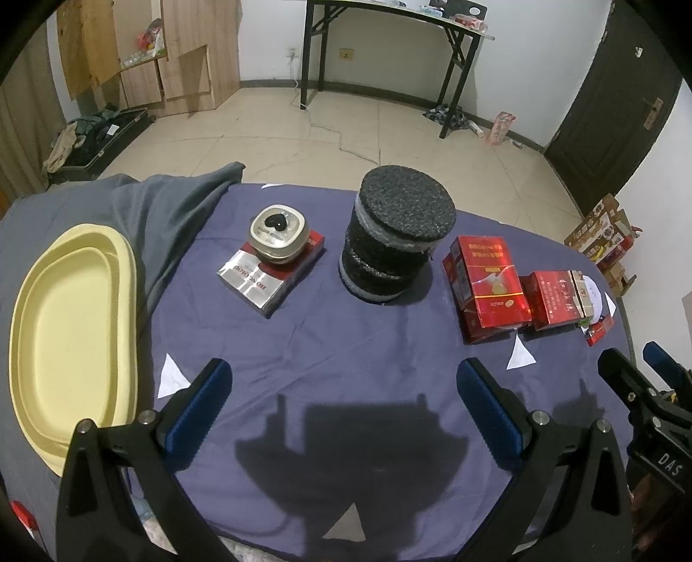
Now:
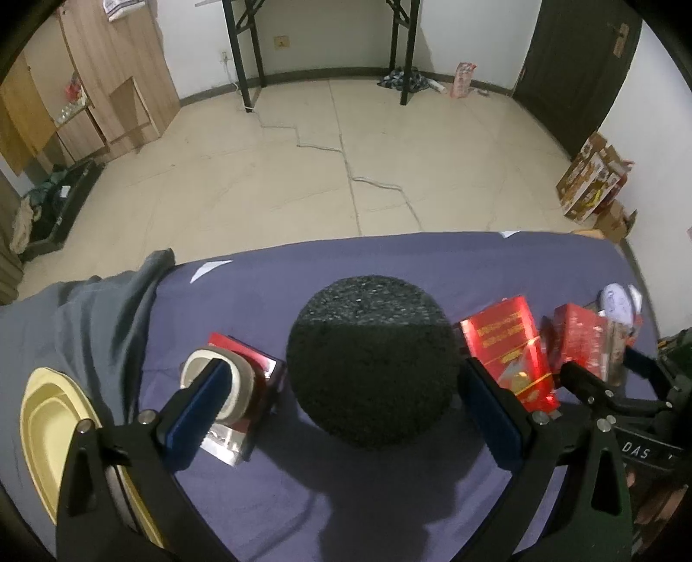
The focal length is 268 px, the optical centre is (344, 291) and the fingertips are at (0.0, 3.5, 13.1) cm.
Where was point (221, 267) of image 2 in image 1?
[286, 186]
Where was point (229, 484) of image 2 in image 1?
[239, 340]
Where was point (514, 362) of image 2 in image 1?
[495, 274]
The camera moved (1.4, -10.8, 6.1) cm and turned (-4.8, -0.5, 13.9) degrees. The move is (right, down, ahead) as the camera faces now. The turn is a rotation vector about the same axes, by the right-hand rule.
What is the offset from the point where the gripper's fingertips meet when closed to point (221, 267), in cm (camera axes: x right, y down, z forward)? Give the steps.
Same point in image 1: (286, 186)
Lens distortion: too large to triangulate
Depth ≈ 21.5 cm
Right of the camera ≈ -10.6 cm
Down from the camera ≈ -2.0 cm
From the fingertips = (right, down, depth) − fingertips = (-10.6, -2.0, 21.5) − (0.0, 3.5, 13.1) = (-10.6, -5.5, 8.4) cm
Is that point where the fingertips would close? no
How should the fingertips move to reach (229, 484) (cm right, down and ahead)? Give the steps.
Same point in image 1: (239, 340)
Lens distortion: too large to triangulate
Depth ≈ 15.4 cm
Right of the camera ≈ -8.9 cm
Down from the camera ≈ 15.1 cm
From the fingertips = (right, down, depth) − fingertips = (-8.9, 15.1, 15.4) − (0.0, 3.5, 13.1) = (-8.9, 11.6, 2.3) cm
Is that point where the fingertips would close? no
